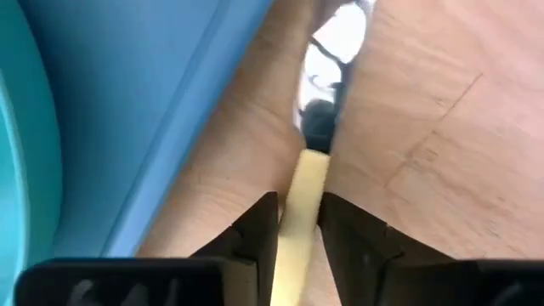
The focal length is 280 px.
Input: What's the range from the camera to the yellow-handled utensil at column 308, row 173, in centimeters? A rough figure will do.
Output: 10
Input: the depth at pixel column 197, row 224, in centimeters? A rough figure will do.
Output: 12
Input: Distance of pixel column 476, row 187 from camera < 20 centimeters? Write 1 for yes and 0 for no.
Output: 1
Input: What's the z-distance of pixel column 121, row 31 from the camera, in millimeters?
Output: 95
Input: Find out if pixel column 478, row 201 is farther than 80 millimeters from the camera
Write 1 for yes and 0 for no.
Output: 1
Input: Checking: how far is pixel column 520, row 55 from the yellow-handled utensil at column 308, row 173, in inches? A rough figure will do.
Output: 3
